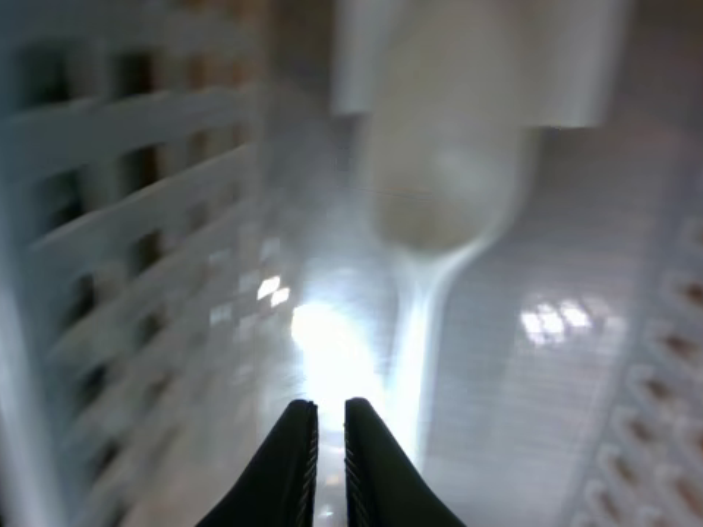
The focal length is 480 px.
which way to nudge the arm for the white spoon, left or right

The white spoon? right.

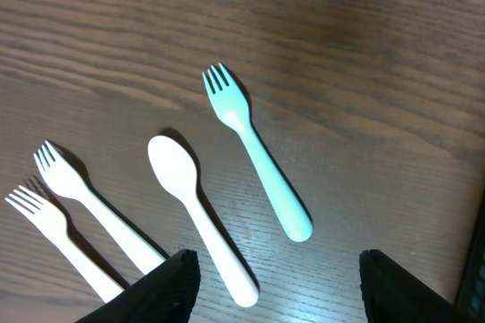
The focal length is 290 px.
which way to nudge the arm for the white spoon, left or right

The white spoon? left.

